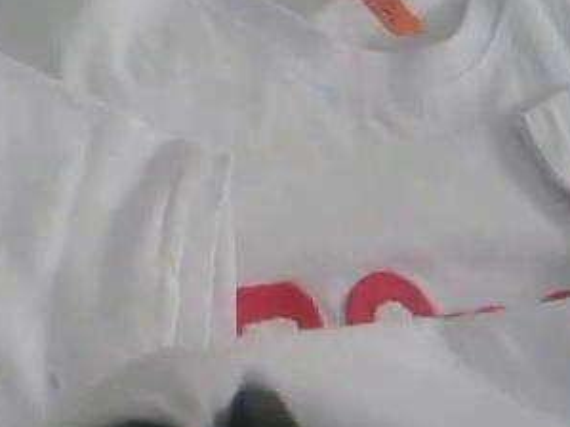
(1) How far from the camera would you say the spot at (10,117) is? Tell me briefly.
Solution: Looks like 11.4 in.
(2) Find the distance between the spot at (309,61) and the camera. Tell me briefly.
Solution: Approximately 14.1 in.
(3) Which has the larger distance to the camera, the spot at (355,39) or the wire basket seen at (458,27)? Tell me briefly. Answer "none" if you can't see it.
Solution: none
(4) Find the T-shirt and give the pixel. Answer "none" if you can't see it.
Solution: (4,241)
